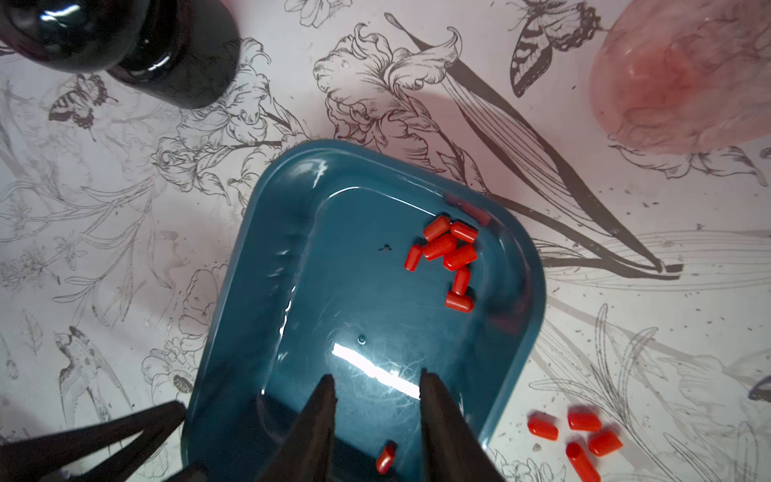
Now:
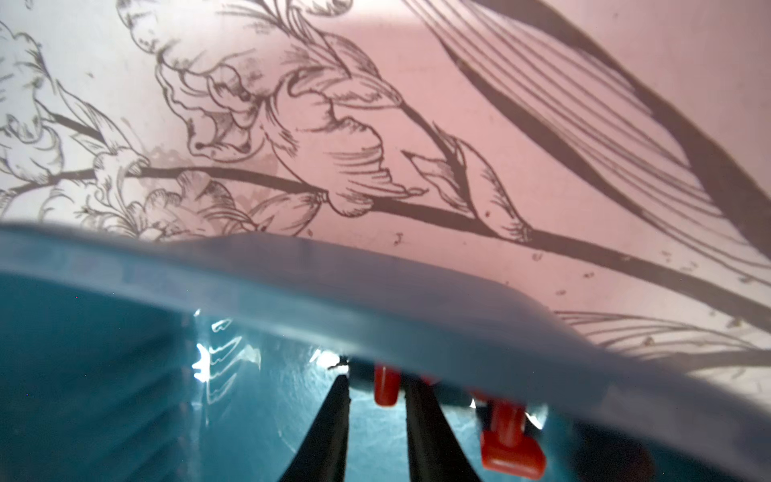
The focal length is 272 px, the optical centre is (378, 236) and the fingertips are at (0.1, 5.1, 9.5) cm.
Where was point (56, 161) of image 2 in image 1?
[262, 135]
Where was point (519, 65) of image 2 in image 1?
[492, 122]
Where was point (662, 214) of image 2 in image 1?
[546, 192]
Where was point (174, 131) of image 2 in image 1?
[328, 129]
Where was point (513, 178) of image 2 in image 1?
[484, 169]
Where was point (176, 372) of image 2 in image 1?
[303, 236]
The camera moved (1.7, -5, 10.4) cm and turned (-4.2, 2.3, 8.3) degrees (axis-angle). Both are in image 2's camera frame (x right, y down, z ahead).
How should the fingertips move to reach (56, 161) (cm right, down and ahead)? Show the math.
Same point in image 1: (262, 135)
Lens distortion: small
With the camera's turn undone = (262, 135) rotated by (4.2, -2.3, -8.3) degrees = (230, 129)
Disparity in x = 230 - 56 = 174 px
Pixels from centre = 230 - 378 = -148 px
Depth = (focal length * move right - pixels from centre * move ahead) / disparity = (272 * 1.7 - (-148) * 10.4) / 174 = (462.4 - (-1539.2)) / 174 = 2001.6 / 174 = 11.5 cm
Right of the camera ~ -13.7 cm
Down from the camera ~ -2.9 cm
From the fingertips = (right, down, depth) - fingertips = (-13.7, -2.9, 11.5) - (0.1, 5.1, 9.5) = (-13.8, -8.0, 2.0) cm
Between the fingers? no
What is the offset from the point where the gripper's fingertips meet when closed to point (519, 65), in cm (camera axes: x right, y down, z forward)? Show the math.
Same point in image 1: (492, 122)
Lens distortion: small
With the camera's turn undone = (492, 122) rotated by (4.2, -2.3, -8.3) degrees = (464, 85)
Disparity in x = 464 - 519 = -55 px
Pixels from centre = 464 - 378 = 86 px
Depth = (focal length * move right - pixels from centre * move ahead) / disparity = (272 * 1.7 - 86 * 10.4) / (-55) = (462.4 - 894.4) / (-55) = -432 / (-55) = 7.9 cm
Right of the camera ~ 4.1 cm
Down from the camera ~ -4.6 cm
From the fingertips = (right, down, depth) - fingertips = (4.1, -4.6, 7.9) - (0.1, 5.1, 9.5) = (4.0, -9.7, -1.6) cm
Between the fingers? no
